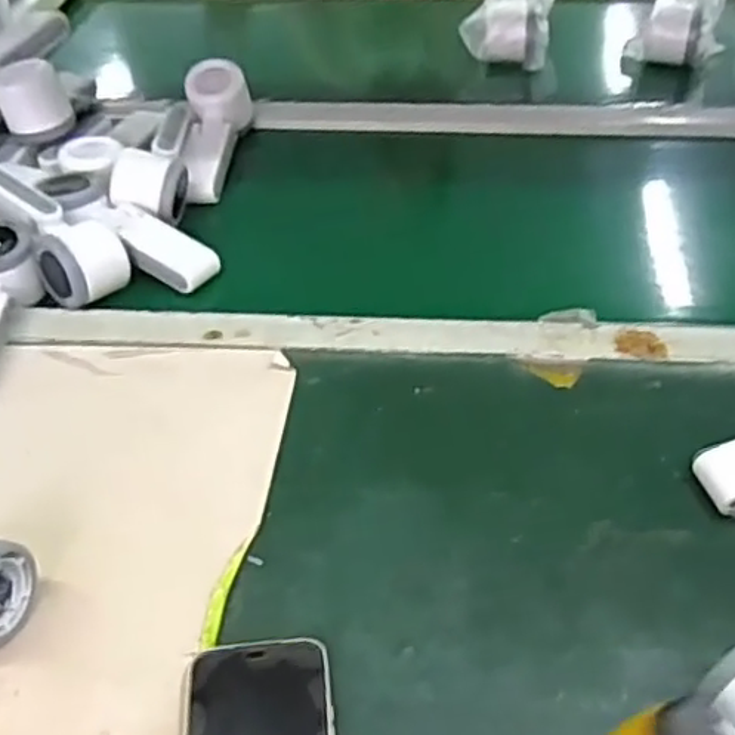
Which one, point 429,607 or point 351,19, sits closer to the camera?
point 429,607

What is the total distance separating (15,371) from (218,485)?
0.686 feet

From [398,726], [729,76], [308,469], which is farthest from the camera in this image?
[729,76]

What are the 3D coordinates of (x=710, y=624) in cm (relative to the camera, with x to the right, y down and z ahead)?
(19.6, 14.7, 45.7)

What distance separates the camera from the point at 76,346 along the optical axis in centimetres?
67.0

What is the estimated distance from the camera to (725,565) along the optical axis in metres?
0.482

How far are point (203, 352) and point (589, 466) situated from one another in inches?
11.75

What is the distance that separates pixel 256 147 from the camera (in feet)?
3.035

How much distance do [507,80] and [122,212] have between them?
19.22 inches

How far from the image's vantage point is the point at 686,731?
255 millimetres

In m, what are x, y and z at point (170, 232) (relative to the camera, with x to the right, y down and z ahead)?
(-0.163, -0.108, 0.735)

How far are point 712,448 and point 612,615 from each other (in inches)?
5.33

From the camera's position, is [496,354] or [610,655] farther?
[496,354]

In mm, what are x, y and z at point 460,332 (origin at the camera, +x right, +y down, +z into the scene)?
(73, -25, 658)

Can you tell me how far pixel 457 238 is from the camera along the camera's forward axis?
1.721 m

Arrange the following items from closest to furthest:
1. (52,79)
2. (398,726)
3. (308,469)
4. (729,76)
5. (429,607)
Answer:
(398,726)
(429,607)
(308,469)
(52,79)
(729,76)

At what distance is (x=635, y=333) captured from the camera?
635 millimetres

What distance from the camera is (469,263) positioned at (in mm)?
1737

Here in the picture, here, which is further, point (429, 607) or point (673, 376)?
point (673, 376)

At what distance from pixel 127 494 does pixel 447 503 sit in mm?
208

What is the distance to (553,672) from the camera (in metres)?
0.442

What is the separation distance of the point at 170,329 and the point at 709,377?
405 mm

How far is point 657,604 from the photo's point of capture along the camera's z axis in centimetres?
47.1
